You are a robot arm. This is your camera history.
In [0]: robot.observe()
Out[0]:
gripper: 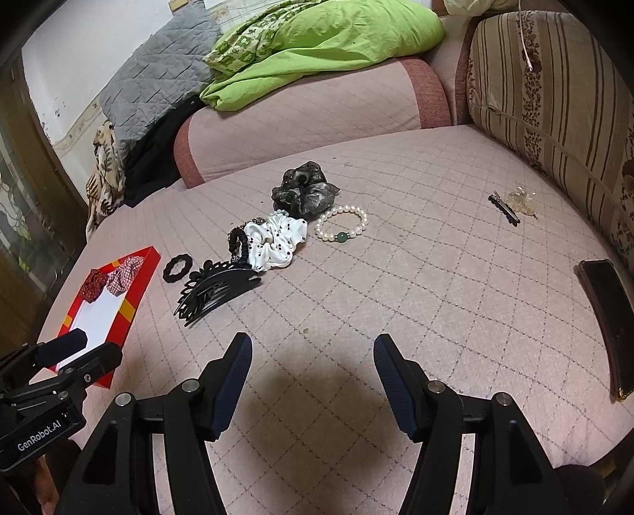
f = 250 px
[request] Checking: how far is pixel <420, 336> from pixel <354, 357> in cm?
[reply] Roughly 5.7 cm in a straight line.
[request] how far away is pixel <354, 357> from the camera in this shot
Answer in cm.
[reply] Maybe 18.6 cm.
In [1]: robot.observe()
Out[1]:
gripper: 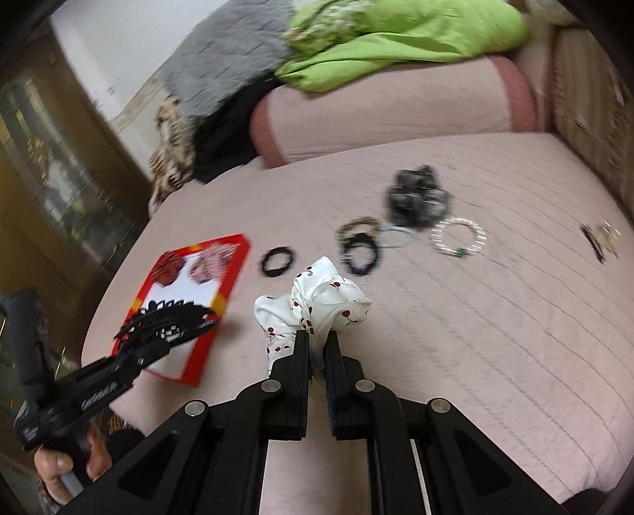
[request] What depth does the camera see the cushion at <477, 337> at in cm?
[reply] 19.2 cm or so.
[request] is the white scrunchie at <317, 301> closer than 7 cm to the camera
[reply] No
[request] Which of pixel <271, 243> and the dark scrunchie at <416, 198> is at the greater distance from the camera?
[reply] My answer is pixel <271, 243>.
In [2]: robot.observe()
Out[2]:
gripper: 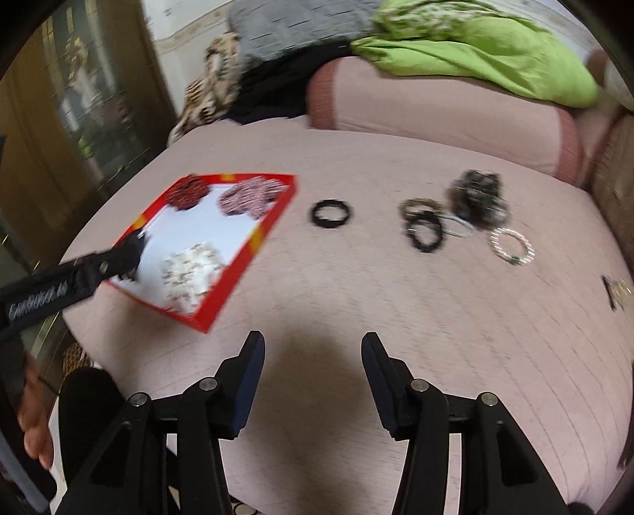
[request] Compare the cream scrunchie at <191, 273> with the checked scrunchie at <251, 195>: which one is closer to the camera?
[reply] The cream scrunchie is nearer the lens.
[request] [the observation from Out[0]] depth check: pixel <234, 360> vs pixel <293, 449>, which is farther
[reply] Pixel <293, 449> is more distant.
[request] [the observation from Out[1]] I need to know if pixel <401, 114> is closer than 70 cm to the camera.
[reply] Yes
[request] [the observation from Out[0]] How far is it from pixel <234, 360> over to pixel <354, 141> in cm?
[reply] Roughly 55.6 cm in a straight line.
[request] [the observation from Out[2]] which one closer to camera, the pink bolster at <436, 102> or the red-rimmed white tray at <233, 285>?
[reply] the red-rimmed white tray
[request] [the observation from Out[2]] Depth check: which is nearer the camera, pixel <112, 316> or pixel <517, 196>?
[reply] Pixel <112, 316>, I think.
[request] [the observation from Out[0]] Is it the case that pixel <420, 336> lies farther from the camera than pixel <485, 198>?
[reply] No
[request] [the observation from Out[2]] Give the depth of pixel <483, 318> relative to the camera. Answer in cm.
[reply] Roughly 20.1 cm from the viewpoint.
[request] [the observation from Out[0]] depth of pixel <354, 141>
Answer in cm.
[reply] Around 53.0 cm.
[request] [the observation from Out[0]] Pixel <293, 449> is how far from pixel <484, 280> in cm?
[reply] Close to 22.2 cm.
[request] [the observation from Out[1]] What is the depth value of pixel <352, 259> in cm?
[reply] Maybe 32.3 cm.
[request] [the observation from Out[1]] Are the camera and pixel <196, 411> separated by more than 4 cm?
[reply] Yes
